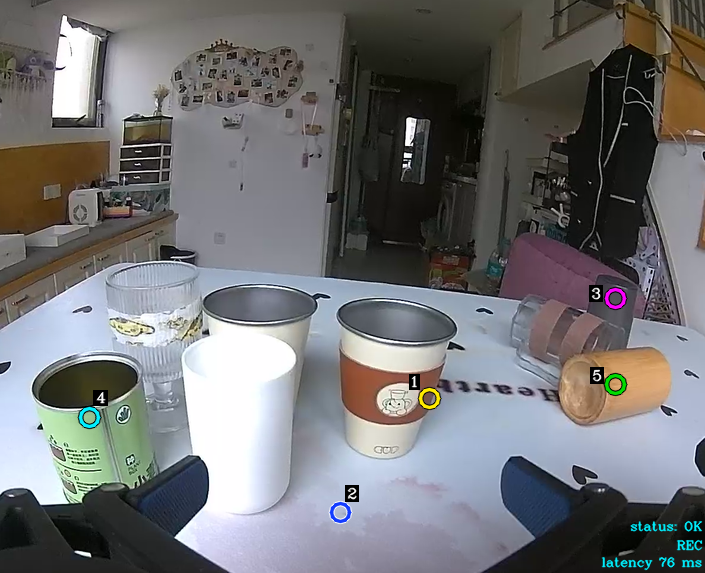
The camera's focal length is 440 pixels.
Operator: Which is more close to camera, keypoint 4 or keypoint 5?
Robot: Keypoint 4 is closer to the camera.
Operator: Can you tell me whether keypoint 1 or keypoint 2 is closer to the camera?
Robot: Going with keypoint 2.
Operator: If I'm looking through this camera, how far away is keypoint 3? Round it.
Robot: It's 0.48 m away.
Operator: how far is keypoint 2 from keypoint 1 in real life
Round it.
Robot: ~0.10 m
